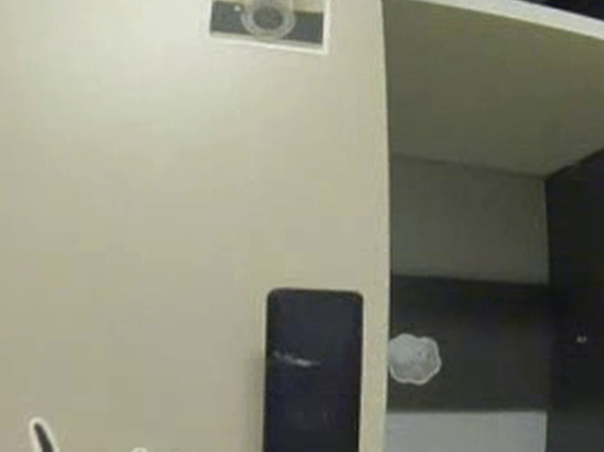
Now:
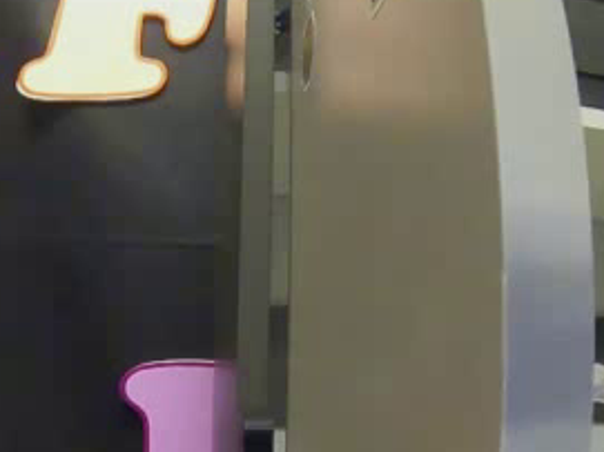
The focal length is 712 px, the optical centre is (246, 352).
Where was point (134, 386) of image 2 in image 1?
out of view
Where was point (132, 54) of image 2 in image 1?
out of view
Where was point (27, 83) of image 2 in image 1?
out of view
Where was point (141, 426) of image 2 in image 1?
out of view
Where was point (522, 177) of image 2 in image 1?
moved
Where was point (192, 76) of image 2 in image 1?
out of view
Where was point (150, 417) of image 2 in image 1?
out of view
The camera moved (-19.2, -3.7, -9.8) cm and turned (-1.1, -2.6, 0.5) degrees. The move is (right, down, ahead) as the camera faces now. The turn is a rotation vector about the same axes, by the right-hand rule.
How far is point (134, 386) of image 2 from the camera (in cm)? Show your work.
In image 1: out of view, so can't triangulate
Estimated depth ≈ 71.1 cm
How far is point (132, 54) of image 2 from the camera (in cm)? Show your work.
In image 1: out of view, so can't triangulate
Estimated depth ≈ 72.2 cm
